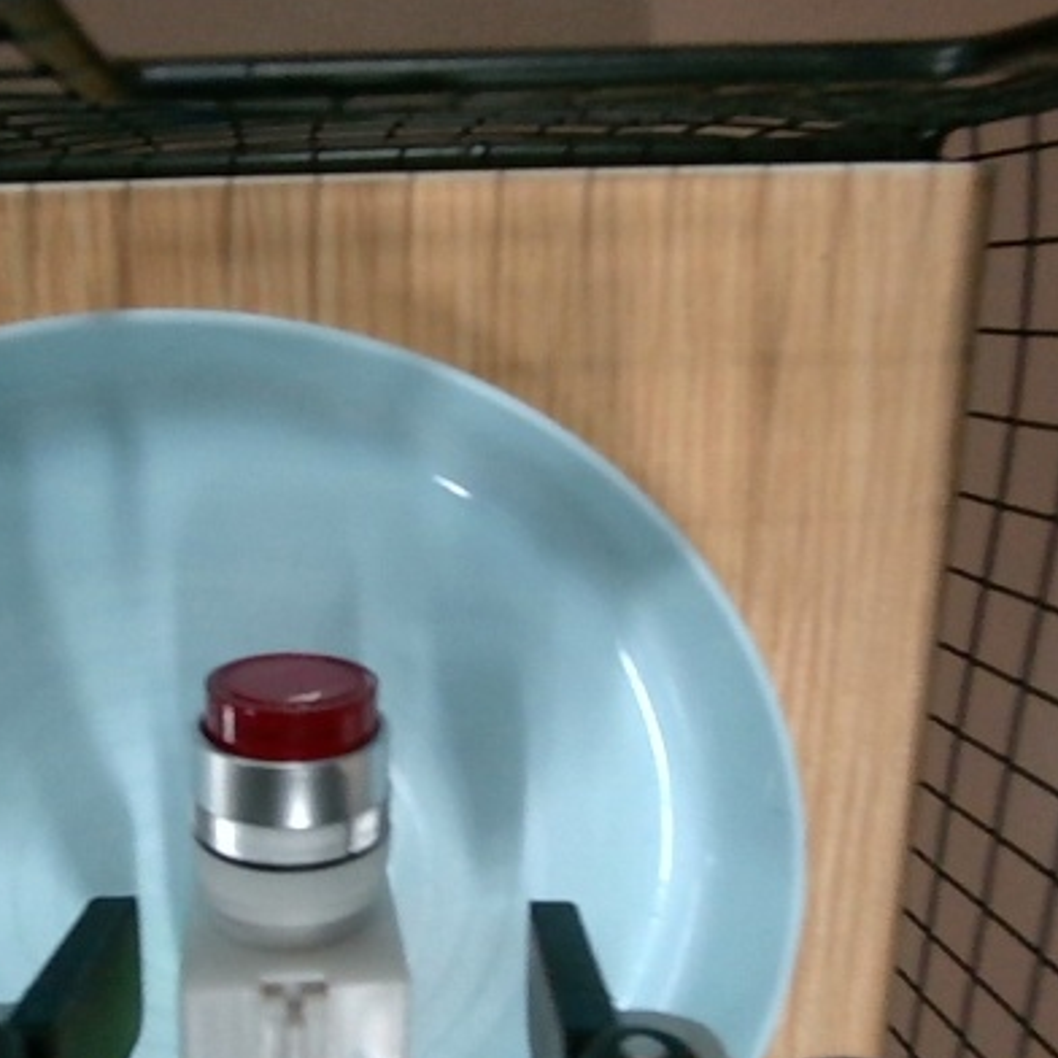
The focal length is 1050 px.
1. What would you say the width of the red button is? In millimetres, please.
22
